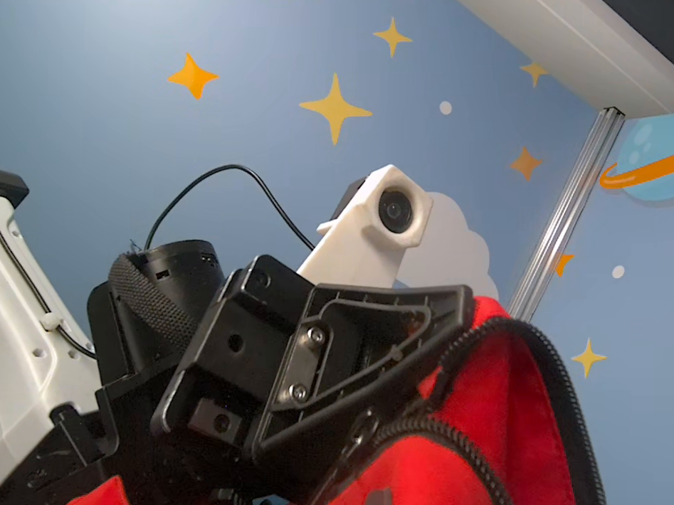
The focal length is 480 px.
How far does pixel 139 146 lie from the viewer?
0.699 m

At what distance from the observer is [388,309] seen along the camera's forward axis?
0.576 ft

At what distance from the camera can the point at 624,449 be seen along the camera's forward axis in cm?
57.8

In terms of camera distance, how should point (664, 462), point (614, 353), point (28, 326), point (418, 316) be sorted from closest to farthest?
point (418, 316)
point (28, 326)
point (664, 462)
point (614, 353)

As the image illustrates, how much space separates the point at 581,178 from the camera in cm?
82.5

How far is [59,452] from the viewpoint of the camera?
26.3 cm

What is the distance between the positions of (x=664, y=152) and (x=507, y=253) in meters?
0.289

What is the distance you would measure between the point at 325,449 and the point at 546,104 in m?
0.812

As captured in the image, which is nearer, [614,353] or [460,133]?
[614,353]

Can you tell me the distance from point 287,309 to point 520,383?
0.098 m

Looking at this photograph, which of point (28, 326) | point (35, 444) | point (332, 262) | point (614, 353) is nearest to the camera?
point (332, 262)

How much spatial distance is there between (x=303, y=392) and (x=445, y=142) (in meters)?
0.680

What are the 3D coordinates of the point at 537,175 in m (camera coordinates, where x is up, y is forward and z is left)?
(0.133, 0.833, -0.368)

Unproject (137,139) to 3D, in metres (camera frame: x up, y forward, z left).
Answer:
(0.150, 0.697, 0.274)

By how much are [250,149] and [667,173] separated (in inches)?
24.87

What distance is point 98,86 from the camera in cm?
67.8

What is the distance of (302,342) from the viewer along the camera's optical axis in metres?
0.187

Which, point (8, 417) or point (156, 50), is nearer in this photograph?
point (8, 417)

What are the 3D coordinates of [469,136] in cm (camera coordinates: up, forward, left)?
(18.9, 79.5, -23.0)

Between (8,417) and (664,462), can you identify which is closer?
(8,417)

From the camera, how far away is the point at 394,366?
0.157 meters

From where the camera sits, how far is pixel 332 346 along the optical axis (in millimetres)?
185

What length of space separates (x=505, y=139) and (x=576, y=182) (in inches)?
6.13
